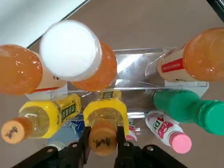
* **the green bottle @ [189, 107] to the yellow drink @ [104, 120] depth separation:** 2.8 inches
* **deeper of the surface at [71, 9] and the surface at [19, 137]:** the surface at [71, 9]
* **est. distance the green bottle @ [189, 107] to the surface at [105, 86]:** 5.8 inches
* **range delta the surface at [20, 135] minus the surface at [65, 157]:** 2.9 inches
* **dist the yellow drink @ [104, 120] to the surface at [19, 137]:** 4.3 inches
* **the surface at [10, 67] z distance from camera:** 5.6 inches
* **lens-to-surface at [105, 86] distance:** 6.4 inches
